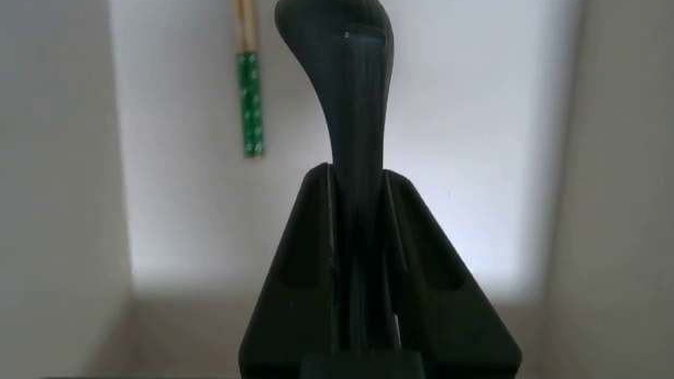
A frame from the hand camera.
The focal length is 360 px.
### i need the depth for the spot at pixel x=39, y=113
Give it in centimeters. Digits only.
19.8

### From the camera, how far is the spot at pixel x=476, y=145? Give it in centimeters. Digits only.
26.3

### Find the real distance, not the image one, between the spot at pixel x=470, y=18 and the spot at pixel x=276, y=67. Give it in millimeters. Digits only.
137

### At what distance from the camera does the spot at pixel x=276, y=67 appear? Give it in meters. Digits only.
0.250

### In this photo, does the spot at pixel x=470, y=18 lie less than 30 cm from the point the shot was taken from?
yes

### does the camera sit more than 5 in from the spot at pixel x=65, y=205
yes

